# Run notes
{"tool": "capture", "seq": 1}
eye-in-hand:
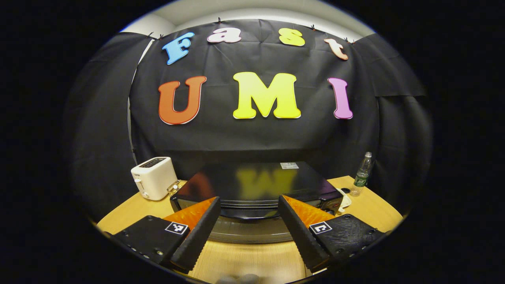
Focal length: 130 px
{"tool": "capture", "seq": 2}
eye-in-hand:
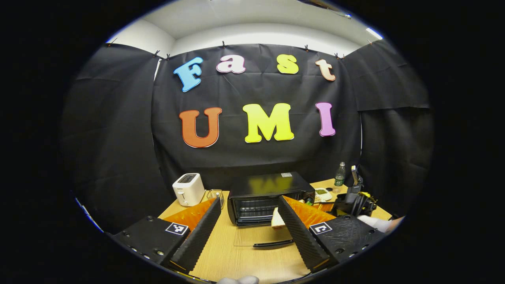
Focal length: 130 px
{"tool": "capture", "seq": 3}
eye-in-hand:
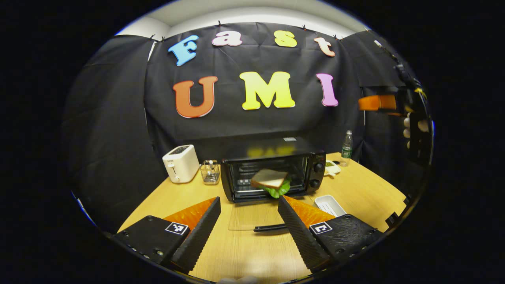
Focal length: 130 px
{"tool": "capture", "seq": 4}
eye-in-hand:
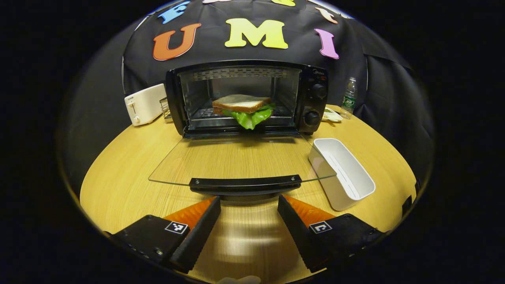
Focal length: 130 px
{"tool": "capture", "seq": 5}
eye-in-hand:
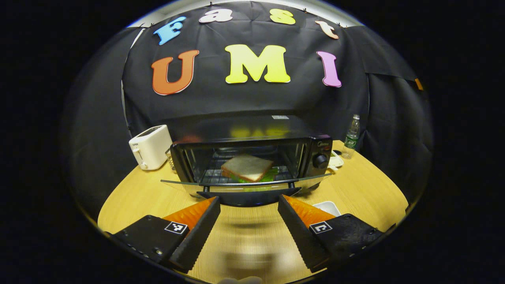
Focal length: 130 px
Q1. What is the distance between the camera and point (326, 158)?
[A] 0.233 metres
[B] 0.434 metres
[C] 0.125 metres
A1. A

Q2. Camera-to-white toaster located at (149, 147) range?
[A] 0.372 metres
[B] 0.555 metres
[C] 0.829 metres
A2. A

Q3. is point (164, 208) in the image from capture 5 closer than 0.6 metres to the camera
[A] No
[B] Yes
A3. B

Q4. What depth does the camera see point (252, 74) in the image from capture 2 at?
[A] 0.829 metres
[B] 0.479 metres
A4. A

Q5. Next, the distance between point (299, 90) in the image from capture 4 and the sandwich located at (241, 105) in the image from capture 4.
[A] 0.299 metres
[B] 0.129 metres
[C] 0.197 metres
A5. B

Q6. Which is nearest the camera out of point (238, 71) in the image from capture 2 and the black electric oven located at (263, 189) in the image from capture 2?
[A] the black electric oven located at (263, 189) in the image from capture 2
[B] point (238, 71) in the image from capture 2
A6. A

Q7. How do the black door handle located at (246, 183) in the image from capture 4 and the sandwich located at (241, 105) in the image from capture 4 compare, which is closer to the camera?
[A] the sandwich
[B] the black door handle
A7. B

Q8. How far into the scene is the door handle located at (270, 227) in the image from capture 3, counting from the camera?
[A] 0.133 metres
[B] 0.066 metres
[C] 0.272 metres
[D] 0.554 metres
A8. C

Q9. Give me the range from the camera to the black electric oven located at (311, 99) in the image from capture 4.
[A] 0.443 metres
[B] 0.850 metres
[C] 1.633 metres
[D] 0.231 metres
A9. D

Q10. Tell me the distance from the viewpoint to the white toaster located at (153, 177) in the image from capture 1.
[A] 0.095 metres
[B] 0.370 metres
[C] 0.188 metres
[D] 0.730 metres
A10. B

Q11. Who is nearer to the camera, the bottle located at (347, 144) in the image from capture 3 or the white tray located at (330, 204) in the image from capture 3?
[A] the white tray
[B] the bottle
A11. A

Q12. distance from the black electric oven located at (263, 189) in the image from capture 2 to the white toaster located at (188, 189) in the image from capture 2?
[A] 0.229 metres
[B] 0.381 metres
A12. B

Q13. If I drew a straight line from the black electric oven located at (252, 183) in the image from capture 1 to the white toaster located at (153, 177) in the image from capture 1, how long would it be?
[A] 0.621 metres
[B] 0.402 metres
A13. B

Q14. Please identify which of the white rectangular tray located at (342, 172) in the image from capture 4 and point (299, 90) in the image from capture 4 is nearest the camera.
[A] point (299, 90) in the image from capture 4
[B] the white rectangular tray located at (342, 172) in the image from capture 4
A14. B

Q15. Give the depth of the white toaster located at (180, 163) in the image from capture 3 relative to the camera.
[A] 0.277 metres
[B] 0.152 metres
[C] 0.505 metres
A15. C

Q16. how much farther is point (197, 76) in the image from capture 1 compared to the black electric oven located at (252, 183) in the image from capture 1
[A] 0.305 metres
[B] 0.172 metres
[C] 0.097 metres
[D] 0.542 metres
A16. A

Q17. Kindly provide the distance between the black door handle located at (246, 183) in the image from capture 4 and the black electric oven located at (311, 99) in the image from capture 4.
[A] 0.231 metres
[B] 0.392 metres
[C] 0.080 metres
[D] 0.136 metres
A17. A

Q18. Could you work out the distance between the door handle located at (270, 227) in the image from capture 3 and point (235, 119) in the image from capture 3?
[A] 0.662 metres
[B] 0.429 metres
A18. A

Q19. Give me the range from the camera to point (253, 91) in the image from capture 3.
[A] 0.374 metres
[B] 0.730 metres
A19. B

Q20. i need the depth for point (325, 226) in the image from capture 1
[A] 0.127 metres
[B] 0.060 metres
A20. B

